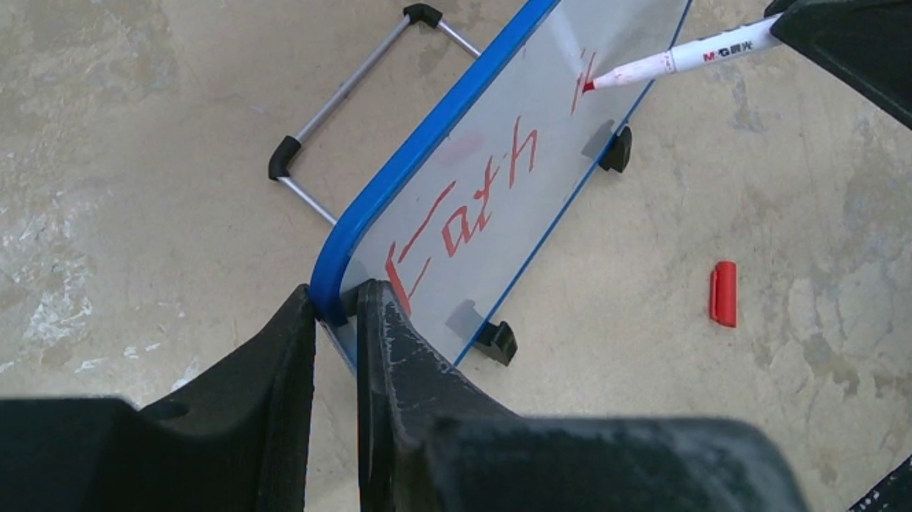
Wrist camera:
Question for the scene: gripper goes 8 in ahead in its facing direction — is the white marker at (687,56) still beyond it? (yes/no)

No.

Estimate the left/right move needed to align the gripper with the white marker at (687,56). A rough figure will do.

Looks like 12 cm to the right.

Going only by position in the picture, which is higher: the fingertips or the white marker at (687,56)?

In the picture, the white marker at (687,56) appears higher than the fingertips.

